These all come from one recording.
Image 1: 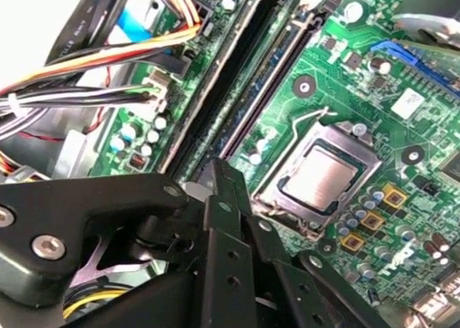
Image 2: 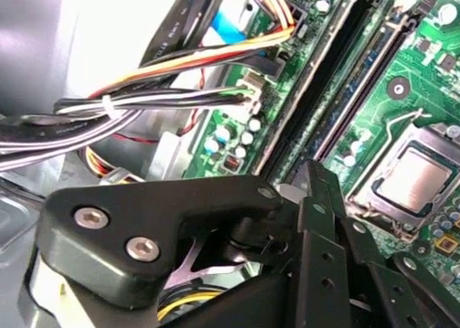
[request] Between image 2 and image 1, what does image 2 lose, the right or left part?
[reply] right
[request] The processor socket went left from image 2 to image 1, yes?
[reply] yes
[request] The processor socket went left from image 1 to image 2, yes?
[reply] no
